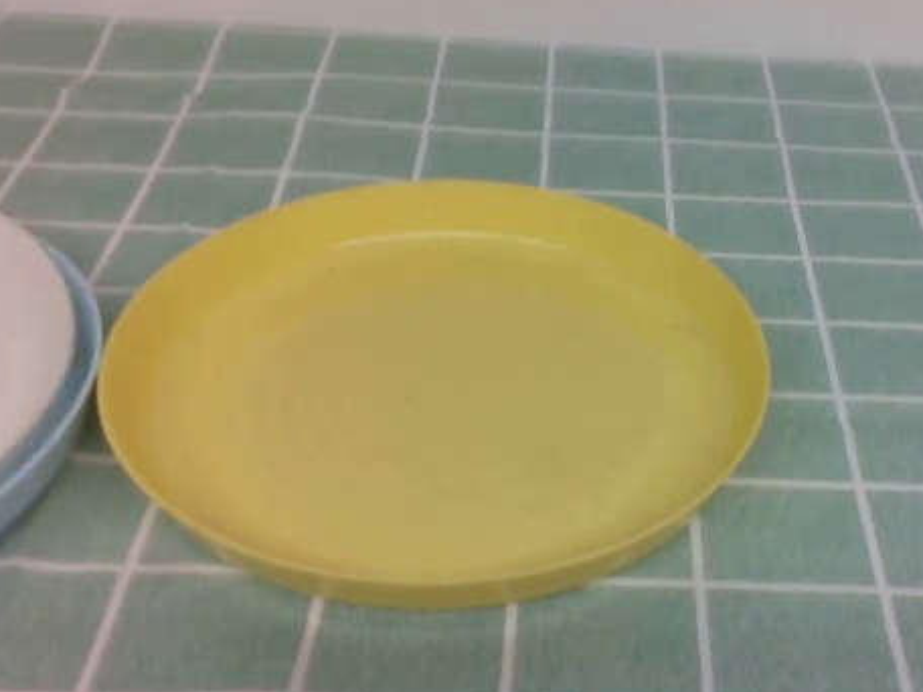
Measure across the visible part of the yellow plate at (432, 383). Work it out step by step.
Actual span ≈ 19.3 cm
Edges: (100, 395), (768, 395)
Apparent span = 768 - 100 = 668 px
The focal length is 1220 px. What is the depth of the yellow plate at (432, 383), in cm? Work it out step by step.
Distance = focal length · actual span / apparent span = 1220 · 19.3 / 668 = 35.2 cm
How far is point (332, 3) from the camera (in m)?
0.559
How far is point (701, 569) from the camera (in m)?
0.337
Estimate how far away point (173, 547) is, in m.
0.330
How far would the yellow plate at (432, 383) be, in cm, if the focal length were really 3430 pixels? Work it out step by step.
Distance = focal length · actual span / apparent span = 3430 · 19.3 / 668 = 99.1 cm
